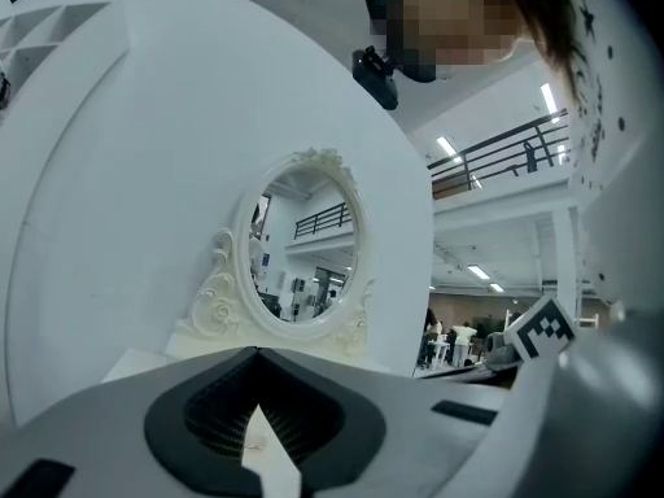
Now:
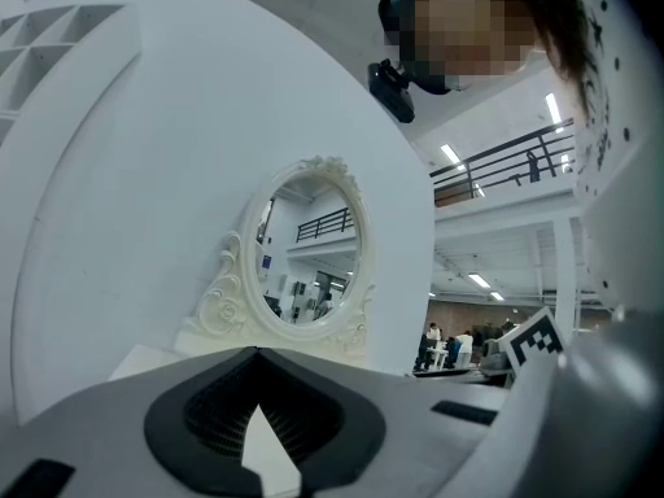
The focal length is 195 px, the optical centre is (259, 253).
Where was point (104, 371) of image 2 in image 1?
[97, 374]
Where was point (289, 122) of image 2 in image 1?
[281, 115]
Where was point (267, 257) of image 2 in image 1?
[266, 254]
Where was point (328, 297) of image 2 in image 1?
[329, 293]
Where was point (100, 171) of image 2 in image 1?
[88, 171]
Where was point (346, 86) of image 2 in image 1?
[337, 77]
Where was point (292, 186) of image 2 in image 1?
[288, 182]
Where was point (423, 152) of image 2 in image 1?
[420, 144]
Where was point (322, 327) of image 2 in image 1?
[321, 325]
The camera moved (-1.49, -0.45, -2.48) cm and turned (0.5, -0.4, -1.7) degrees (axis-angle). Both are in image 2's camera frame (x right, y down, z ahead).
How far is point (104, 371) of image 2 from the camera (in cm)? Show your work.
In image 1: (97, 374)
Lens distortion: too large to triangulate
Depth: about 48.6 cm
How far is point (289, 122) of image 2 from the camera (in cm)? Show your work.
In image 1: (281, 115)
Lens distortion: too large to triangulate
Depth: about 73.2 cm
